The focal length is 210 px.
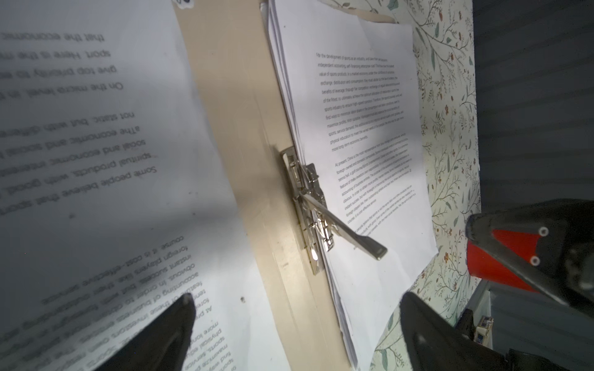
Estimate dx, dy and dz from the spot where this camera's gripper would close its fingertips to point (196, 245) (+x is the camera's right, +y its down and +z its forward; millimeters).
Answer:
(-56, -19, 23)

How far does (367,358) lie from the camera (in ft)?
0.735

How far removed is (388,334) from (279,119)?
0.269 metres

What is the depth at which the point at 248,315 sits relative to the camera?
0.137 meters

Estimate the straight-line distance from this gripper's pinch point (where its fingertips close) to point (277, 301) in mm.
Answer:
65

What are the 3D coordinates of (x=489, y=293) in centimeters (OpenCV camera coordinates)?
(54.1, 28.4, 58.3)

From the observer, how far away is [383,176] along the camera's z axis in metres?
0.245

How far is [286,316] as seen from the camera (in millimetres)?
155

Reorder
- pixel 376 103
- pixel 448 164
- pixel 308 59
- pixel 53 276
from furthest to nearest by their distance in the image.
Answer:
pixel 448 164, pixel 376 103, pixel 308 59, pixel 53 276

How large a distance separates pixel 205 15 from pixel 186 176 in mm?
89

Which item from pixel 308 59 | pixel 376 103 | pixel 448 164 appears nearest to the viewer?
pixel 308 59

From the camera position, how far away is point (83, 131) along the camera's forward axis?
0.295 ft

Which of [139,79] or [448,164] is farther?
[448,164]

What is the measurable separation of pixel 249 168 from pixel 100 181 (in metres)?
0.072

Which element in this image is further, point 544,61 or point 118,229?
point 544,61

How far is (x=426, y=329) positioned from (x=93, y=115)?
15.9 centimetres

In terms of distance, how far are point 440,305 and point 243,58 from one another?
452 millimetres

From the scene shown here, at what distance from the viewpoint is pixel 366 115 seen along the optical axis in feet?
0.732

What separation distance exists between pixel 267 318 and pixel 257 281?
2.8cm

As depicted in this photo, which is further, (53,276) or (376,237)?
(376,237)

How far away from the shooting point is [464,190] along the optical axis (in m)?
0.447

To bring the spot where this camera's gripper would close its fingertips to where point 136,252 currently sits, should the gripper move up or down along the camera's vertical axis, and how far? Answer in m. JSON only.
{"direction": "up", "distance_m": 0.020}

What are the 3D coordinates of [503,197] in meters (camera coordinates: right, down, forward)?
(0.538, 0.030, 0.543)

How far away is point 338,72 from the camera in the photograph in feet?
0.632

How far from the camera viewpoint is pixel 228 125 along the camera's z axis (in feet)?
0.419

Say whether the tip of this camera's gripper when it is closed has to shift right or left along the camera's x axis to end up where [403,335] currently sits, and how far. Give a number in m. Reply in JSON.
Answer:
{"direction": "right", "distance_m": 0.048}

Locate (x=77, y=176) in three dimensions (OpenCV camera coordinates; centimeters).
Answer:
(-9.4, -0.4, 8.9)
